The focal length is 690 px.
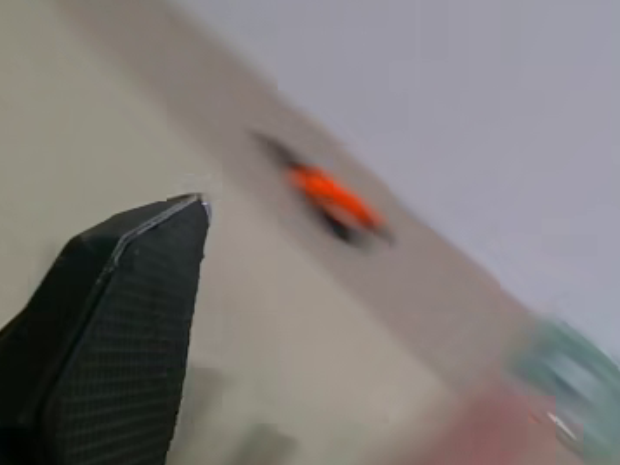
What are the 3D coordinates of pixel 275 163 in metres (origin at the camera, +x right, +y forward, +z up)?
(-0.033, 0.684, 0.069)

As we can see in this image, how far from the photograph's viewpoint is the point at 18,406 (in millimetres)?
62

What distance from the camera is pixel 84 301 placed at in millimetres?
71

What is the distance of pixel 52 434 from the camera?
6.4 cm

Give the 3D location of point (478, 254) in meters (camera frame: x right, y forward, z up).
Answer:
(0.176, 0.710, -0.022)

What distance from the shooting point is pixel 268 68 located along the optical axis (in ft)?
2.62

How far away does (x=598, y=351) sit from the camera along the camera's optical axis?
2.123 feet

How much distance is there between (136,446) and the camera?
79mm

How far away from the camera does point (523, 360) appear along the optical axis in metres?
0.59

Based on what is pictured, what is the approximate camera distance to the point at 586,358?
2.052ft

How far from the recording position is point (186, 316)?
0.10 metres
